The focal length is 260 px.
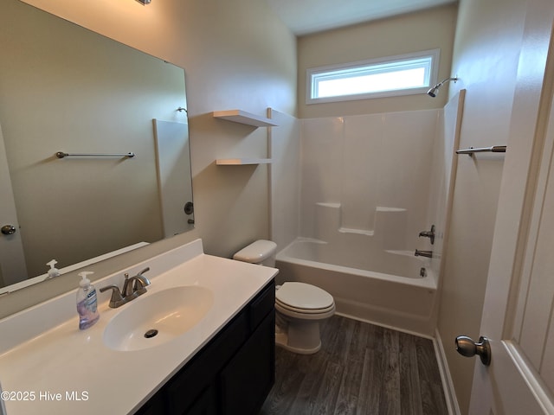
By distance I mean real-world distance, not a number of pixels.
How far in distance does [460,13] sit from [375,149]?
4.15 ft

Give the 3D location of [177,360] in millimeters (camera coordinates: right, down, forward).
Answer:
(-299, 458, 785)

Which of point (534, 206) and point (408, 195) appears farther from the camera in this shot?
point (408, 195)

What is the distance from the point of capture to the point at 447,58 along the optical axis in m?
2.47

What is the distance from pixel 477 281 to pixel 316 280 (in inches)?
53.4

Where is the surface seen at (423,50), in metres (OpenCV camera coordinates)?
(1.42, -1.52, 2.53)

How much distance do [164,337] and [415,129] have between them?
9.11 feet

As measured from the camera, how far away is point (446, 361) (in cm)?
174

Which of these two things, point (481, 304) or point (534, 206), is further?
point (481, 304)

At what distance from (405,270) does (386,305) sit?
2.34 ft

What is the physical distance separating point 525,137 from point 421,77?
2.54m

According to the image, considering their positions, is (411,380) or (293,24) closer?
(411,380)

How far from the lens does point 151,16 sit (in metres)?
1.23

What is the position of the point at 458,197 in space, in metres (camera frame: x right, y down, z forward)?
(1.22, -0.07, 1.76)

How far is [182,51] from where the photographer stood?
1412mm

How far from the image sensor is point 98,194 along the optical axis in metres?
1.08

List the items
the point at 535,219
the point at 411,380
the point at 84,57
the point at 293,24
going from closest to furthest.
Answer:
the point at 535,219 < the point at 84,57 < the point at 411,380 < the point at 293,24

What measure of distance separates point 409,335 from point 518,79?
2116 mm

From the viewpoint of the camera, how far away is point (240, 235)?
2037 mm

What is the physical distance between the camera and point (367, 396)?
62.7 inches

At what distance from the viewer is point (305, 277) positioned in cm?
243

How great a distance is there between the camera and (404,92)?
2658 mm

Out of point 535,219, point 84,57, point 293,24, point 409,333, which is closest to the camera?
point 535,219
